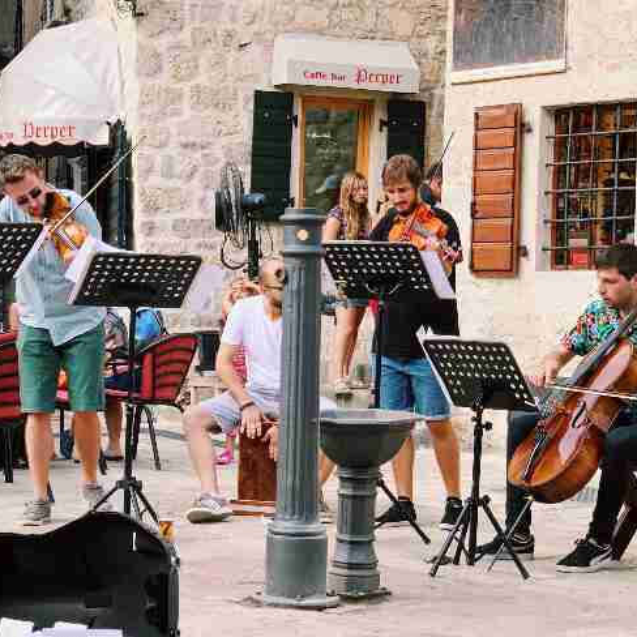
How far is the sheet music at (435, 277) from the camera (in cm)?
762.1
